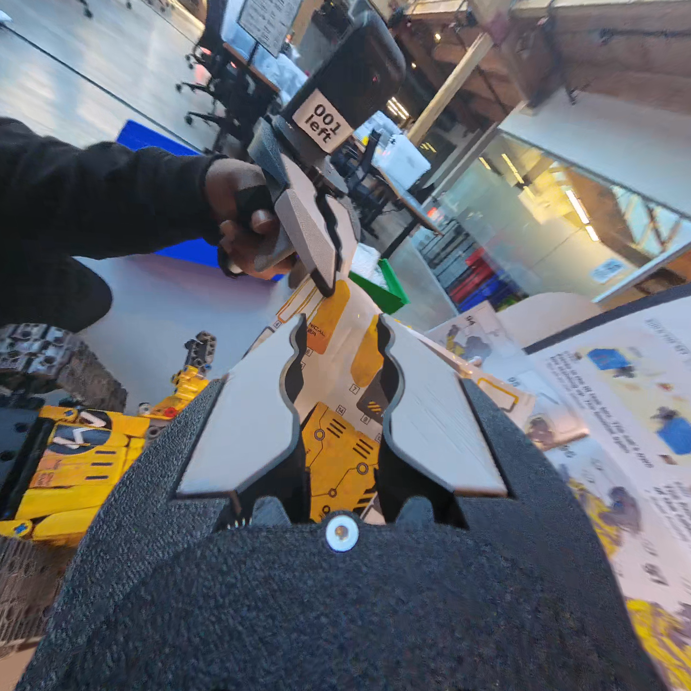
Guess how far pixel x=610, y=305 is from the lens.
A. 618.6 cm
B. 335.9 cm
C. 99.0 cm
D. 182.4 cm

B

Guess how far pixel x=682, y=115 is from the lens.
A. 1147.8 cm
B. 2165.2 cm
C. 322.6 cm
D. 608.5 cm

C

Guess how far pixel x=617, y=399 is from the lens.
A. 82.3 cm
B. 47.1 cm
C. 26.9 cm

C

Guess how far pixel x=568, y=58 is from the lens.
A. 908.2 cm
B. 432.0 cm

B

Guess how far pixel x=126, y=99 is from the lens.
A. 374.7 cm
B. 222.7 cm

B

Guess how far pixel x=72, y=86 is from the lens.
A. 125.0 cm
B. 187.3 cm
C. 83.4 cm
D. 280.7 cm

B

